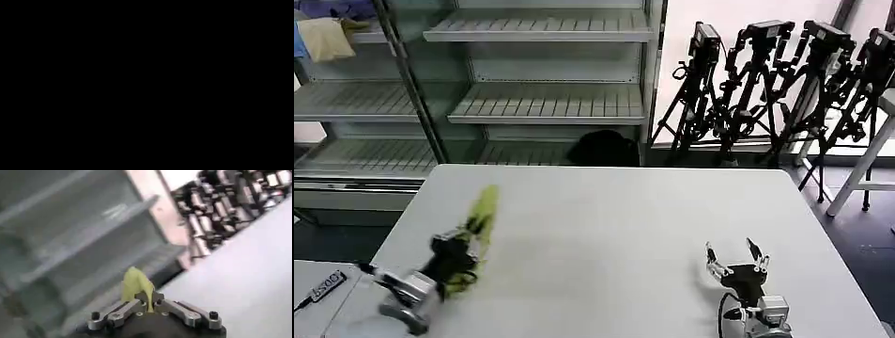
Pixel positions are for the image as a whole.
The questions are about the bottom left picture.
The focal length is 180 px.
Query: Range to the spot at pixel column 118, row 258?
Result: 139.7 cm.
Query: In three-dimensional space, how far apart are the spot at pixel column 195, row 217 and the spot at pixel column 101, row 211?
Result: 70.7 cm.
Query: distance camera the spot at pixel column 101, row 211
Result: 136.5 cm.
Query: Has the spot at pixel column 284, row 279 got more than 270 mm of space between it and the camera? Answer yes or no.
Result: Yes.
